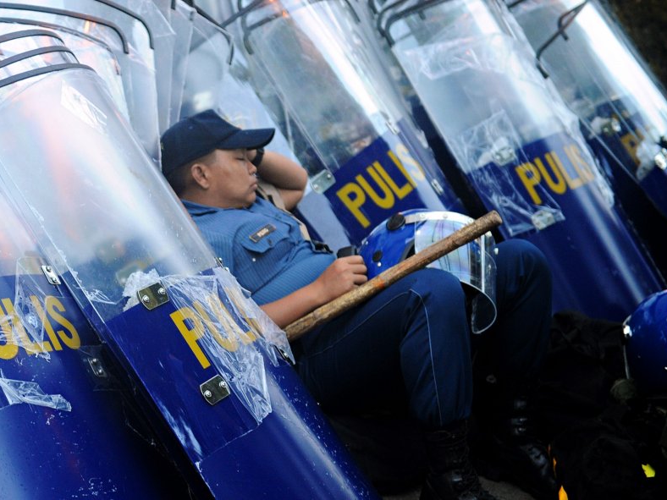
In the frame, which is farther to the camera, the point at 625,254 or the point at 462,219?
the point at 625,254

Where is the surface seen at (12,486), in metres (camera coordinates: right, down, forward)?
(-0.65, 0.48, 1.91)

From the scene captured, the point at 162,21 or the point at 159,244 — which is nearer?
the point at 159,244

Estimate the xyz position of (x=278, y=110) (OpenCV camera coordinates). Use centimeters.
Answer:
(-22, -56, 382)

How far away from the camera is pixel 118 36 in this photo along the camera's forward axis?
3.14 m

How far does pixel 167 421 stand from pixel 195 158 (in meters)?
1.21

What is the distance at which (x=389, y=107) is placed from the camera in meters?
3.86

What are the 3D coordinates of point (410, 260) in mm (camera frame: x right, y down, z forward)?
(212, 30, 2663)

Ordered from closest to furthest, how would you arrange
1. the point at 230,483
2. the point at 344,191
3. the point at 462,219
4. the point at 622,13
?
the point at 230,483, the point at 462,219, the point at 344,191, the point at 622,13

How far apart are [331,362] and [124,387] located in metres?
0.70

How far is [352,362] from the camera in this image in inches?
110

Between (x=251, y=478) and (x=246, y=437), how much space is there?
0.09 m

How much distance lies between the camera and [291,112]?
3.80 meters

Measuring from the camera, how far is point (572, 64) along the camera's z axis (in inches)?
165

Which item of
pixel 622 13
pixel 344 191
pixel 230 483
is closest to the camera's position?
pixel 230 483

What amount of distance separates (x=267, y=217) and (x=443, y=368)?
847mm

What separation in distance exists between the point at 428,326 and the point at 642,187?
1829 millimetres

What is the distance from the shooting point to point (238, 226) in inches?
118

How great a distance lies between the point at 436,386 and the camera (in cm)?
260

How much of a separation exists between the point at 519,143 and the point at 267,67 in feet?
3.46

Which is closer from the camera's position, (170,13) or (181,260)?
(181,260)

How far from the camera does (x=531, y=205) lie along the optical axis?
381 cm

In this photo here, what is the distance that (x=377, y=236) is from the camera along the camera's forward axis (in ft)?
9.86
